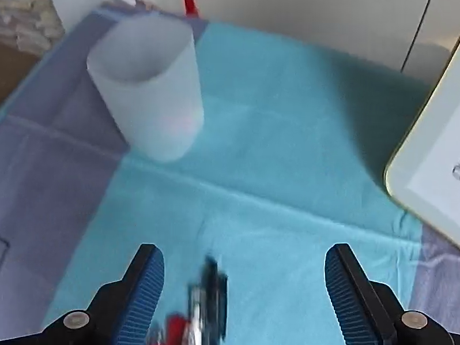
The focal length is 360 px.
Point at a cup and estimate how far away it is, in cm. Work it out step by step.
Location: (143, 70)
Edge pixels: (101, 95), (199, 82)
Span in the image = sqrt((199 - 101)^2 + (95 - 82)^2) = 99 px
Real span ≈ 7.0 cm
Depth = focal length * real span / span in the image = 360 * 7.0 / 99 = 25.5 cm
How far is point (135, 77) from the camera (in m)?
0.267
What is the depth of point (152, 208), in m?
0.269
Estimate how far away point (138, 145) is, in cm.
28.5
